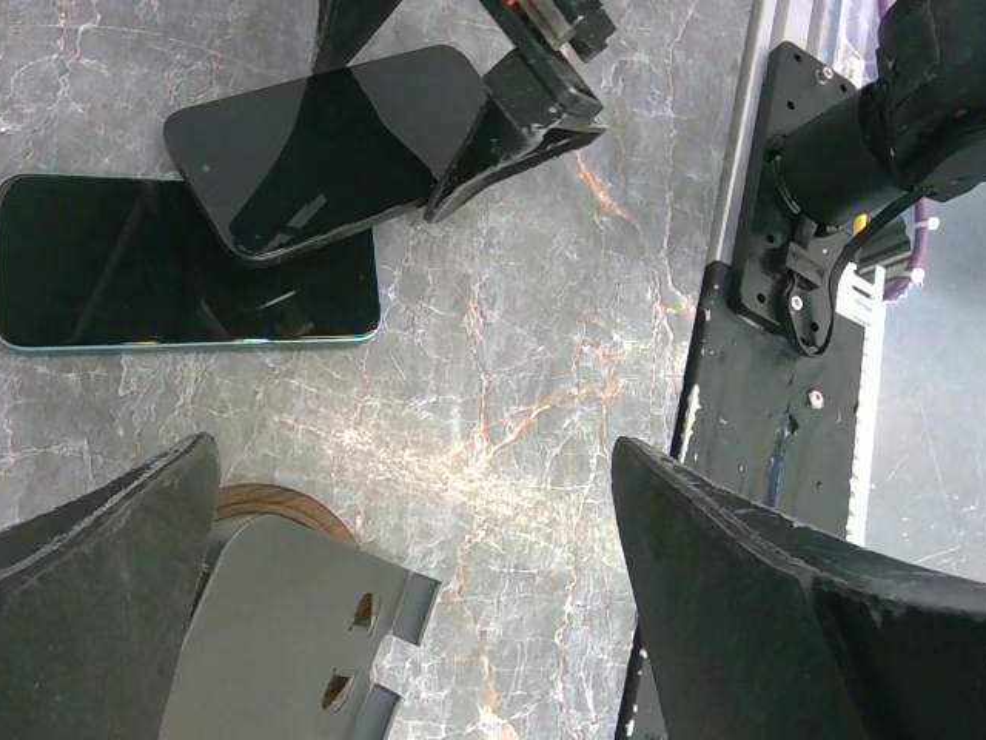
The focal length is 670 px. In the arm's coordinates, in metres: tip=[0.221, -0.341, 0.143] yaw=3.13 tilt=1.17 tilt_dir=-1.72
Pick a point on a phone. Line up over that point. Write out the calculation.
Phone: at (119, 276)
Spot straight below the gripper: (321, 498)
Offset right in the picture ≈ -0.083 m
Offset up in the picture ≈ 0.082 m
Picture right, in the arm's axes = (cos(yaw), sin(yaw)) = (cos(3.13), sin(3.13)) = (-1.000, 0.012)
Picture up, in the arm's axes = (-sin(yaw), cos(yaw)) = (-0.012, -1.000)
Move = offset right · picture right + offset up · picture up = -0.083 · (-1.000, 0.012) + 0.082 · (-0.012, -1.000) = (0.082, -0.083) m
Target = tip + move = (0.221, -0.341) + (0.082, -0.083) = (0.303, -0.424) m
Distance to move = √(0.082² + (-0.083)²) = 0.117 m
Already lined up (within 0.02 m)? 0.117 ≥ 0.02, so no
